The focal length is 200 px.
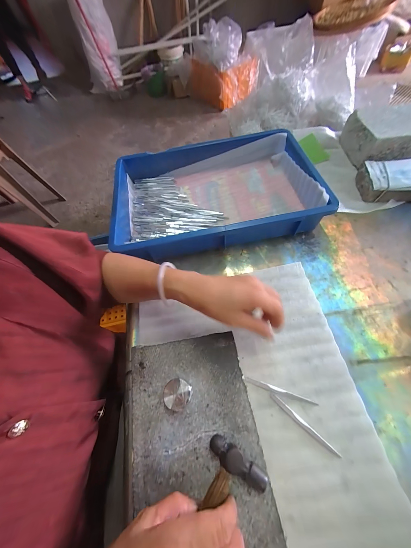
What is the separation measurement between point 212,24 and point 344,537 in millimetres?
2595

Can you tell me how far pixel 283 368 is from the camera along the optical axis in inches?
12.35

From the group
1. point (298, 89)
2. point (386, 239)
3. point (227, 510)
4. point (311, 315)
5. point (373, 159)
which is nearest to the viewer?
point (227, 510)

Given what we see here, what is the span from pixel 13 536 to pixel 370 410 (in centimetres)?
39.7

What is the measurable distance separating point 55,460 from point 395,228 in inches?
25.62

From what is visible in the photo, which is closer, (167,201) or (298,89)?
(167,201)

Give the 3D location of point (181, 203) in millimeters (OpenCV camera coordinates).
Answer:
(-58, -171, 499)

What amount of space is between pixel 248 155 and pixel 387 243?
376 mm

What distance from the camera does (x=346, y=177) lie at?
1.644ft

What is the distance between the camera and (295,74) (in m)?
0.833

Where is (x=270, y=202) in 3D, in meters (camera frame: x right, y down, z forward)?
(0.156, -0.172, 0.487)

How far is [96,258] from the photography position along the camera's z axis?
0.976 feet

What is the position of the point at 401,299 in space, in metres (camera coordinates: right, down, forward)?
(0.339, 0.044, 0.353)

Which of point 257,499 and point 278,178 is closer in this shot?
point 257,499

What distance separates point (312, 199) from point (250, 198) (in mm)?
139

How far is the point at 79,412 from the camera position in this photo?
0.722 ft

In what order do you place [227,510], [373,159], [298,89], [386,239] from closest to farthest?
[227,510]
[386,239]
[373,159]
[298,89]

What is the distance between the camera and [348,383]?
0.298 m

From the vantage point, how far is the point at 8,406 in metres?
0.179

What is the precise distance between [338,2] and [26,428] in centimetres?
300.7

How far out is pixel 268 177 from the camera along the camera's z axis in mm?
525

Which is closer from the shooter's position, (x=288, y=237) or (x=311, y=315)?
(x=311, y=315)

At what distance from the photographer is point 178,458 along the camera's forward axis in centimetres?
23.5
